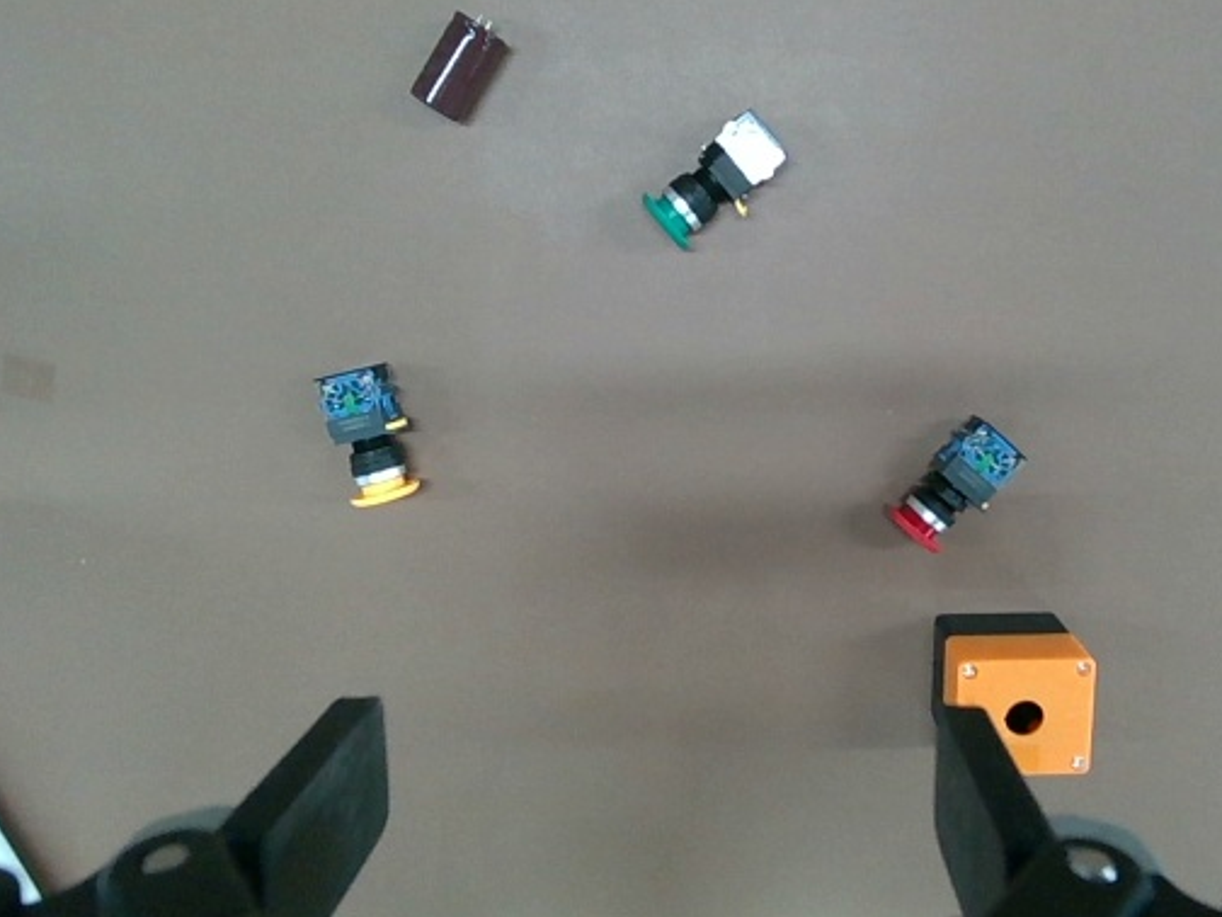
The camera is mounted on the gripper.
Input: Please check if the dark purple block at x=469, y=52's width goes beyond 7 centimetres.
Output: nope
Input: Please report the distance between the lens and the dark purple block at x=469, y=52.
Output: about 49.6 centimetres
